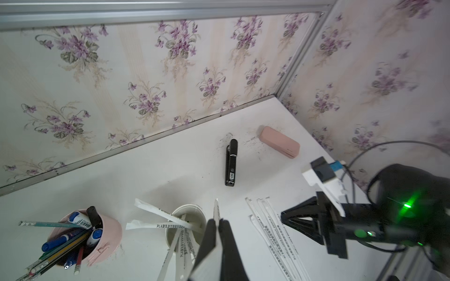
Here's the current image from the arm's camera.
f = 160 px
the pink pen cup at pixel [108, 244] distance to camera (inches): 13.6
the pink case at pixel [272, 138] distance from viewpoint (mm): 650
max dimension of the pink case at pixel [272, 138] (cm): 16.6
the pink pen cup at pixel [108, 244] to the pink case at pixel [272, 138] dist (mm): 591
